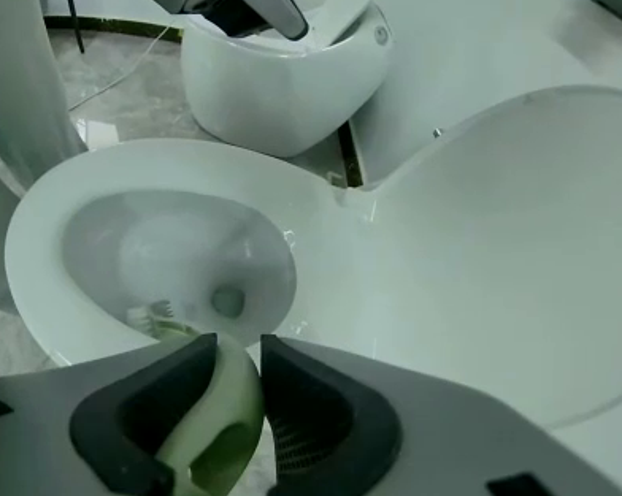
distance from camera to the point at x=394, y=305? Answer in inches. about 13.4 in
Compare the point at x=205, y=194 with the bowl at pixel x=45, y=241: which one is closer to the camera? the bowl at pixel x=45, y=241
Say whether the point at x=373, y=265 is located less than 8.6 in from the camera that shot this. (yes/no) no
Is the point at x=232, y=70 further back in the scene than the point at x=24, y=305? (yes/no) yes
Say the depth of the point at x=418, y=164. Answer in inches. about 13.8 in
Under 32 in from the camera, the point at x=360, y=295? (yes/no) yes
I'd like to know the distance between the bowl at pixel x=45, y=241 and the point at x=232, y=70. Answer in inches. about 25.3 in
